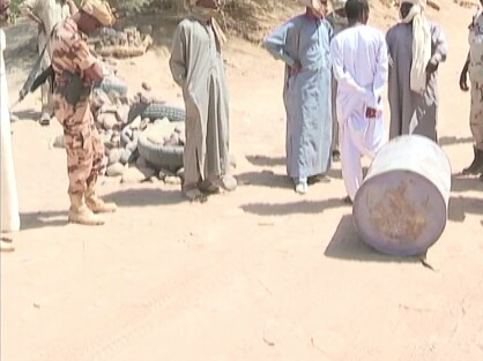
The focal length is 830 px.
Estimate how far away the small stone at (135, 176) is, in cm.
829.7
